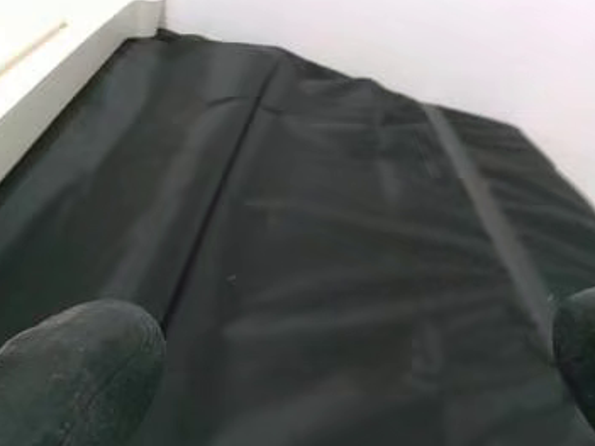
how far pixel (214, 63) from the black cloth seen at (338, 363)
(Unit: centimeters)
34.1 centimeters
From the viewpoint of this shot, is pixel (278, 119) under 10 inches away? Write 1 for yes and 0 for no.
0
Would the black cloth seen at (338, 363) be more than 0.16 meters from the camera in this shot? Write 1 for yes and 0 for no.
1
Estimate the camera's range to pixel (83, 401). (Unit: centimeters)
7.3 centimeters
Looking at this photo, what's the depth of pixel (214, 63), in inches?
21.5 inches
